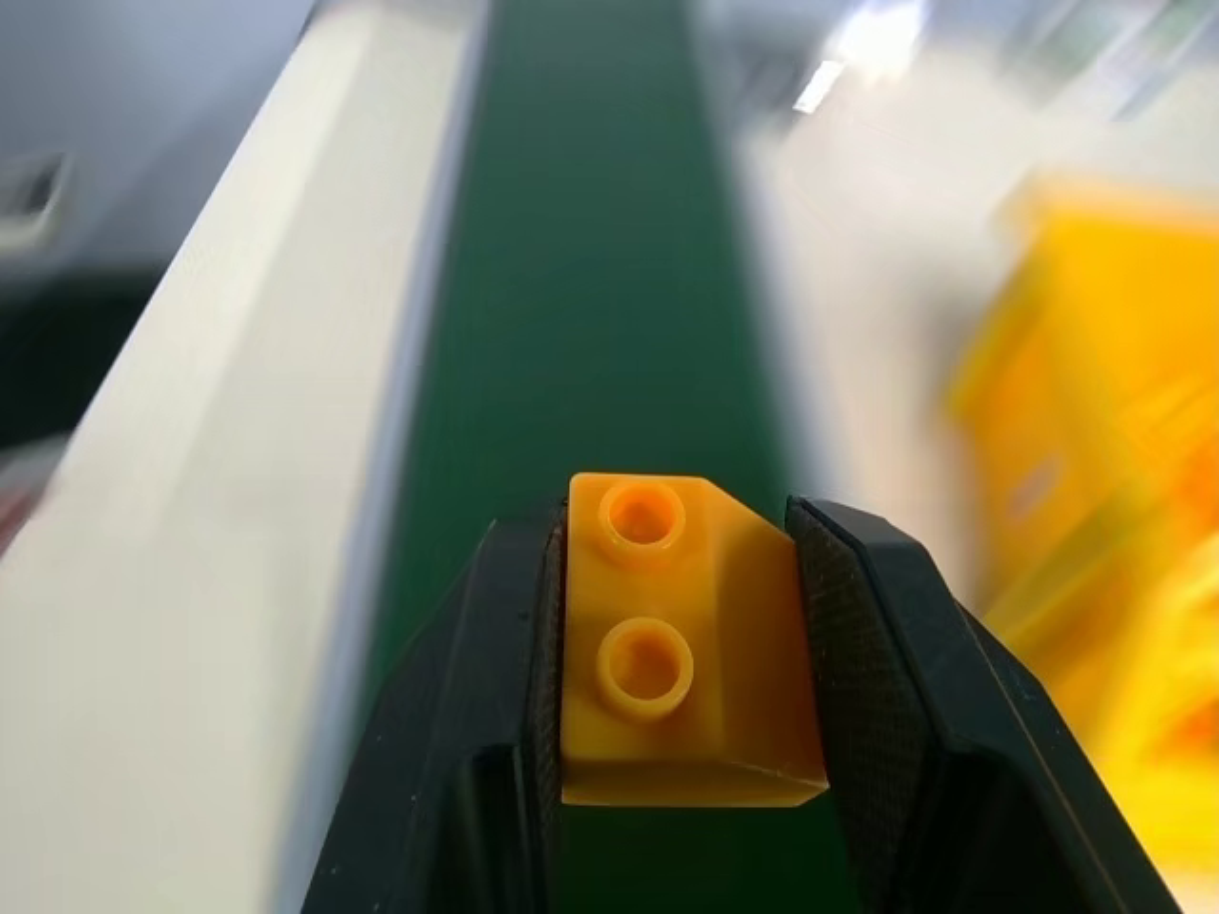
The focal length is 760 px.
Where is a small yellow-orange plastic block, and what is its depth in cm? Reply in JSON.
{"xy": [686, 659], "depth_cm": 8.1}
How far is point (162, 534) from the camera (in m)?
0.223
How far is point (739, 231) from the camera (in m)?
0.209
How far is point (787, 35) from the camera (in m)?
0.406
